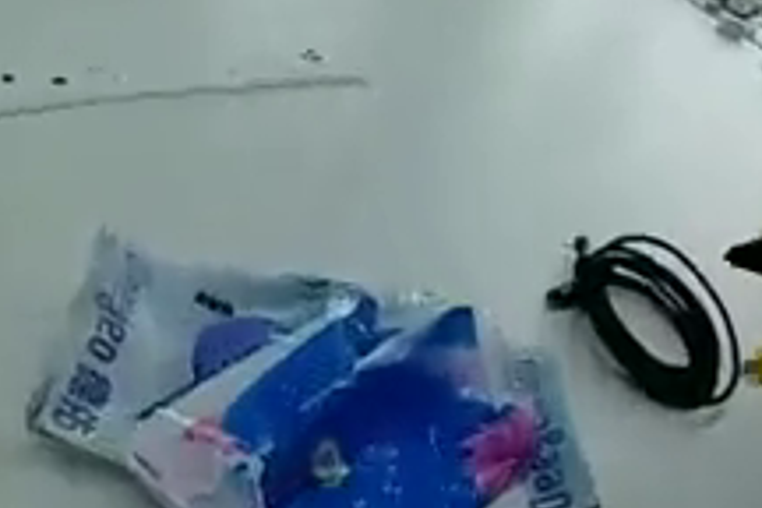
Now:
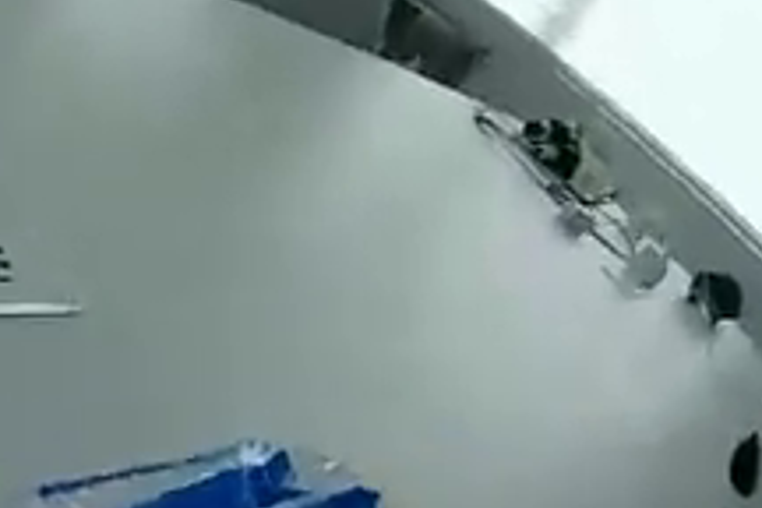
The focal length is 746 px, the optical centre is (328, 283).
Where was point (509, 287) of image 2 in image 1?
[671, 72]
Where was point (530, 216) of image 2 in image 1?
[695, 34]
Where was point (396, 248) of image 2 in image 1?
[575, 46]
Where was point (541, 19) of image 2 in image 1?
out of view
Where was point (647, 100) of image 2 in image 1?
out of view
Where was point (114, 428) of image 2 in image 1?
[410, 131]
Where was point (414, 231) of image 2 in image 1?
[587, 36]
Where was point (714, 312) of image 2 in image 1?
out of view
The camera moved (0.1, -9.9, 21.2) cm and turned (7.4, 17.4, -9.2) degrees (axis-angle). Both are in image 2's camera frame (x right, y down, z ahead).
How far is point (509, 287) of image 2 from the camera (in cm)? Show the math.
In image 1: (671, 72)
Lens distortion: too large to triangulate
Depth by eye ≈ 72.3 cm
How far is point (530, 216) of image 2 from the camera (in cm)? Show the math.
In image 1: (695, 34)
Lens distortion: too large to triangulate
Depth by eye ≈ 102.5 cm
